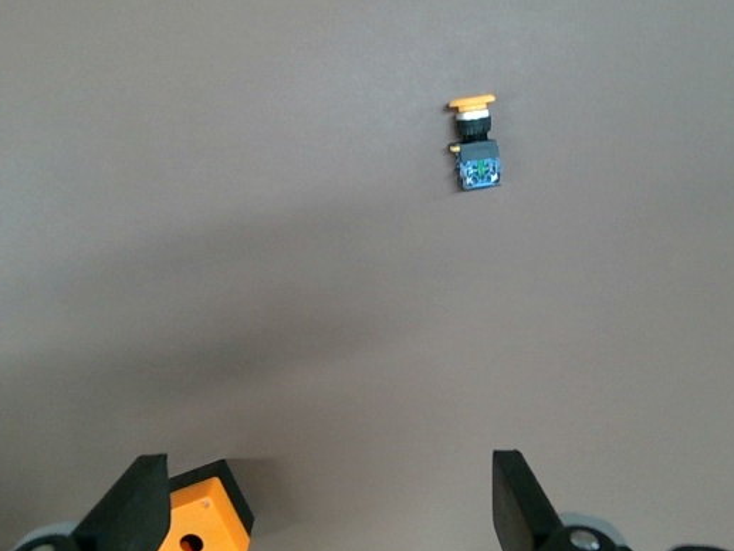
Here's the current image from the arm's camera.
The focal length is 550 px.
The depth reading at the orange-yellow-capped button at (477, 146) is 458 mm.
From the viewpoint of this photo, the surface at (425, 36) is 463 mm away.
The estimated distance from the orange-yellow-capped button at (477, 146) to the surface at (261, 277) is 225 mm.
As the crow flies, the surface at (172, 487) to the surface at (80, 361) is 153 mm.
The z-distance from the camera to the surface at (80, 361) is 524 mm.
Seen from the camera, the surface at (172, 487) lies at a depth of 543 mm.
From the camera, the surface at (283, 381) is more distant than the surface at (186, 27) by 76 mm.
